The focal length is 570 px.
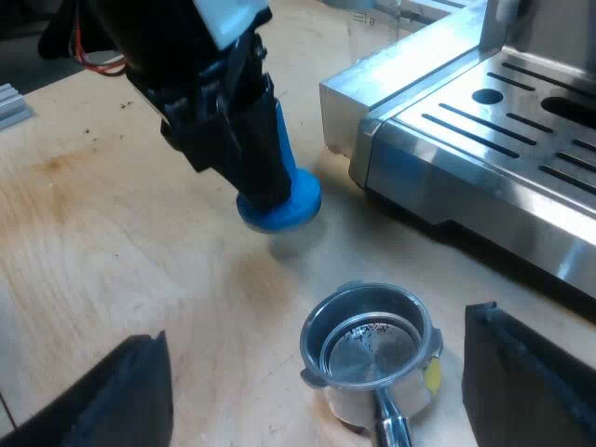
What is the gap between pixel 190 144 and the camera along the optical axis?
0.22 meters

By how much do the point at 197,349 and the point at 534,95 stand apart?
24.6cm

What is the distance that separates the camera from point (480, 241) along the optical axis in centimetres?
31.0

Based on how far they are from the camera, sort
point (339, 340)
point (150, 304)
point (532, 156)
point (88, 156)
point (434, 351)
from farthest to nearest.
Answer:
point (88, 156) > point (150, 304) > point (532, 156) > point (339, 340) > point (434, 351)

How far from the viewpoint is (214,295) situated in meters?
0.33

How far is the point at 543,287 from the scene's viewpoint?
30.9 cm

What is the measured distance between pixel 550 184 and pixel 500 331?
0.21 m

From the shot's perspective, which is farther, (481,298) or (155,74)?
(481,298)

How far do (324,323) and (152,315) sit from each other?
0.11m

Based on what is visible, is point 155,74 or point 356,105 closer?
point 155,74

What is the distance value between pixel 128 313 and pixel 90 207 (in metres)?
0.11

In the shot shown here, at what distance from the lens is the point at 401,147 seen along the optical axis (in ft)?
1.08

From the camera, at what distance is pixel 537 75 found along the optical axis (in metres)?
0.36

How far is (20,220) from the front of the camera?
40.6 centimetres

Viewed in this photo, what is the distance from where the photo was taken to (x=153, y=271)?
0.35 meters

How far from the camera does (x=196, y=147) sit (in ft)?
0.73

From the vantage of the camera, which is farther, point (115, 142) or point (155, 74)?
point (115, 142)

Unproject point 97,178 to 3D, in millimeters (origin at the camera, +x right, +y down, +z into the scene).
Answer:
(-158, -42, 433)

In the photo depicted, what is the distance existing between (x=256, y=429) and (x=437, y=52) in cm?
28.9

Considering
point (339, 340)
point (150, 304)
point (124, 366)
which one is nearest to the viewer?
point (124, 366)

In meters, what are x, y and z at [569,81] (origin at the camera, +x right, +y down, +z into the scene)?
(0.162, -0.093, 0.353)

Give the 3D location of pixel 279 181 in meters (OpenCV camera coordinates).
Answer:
(-0.014, -0.028, 0.303)

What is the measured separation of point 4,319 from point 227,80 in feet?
0.68
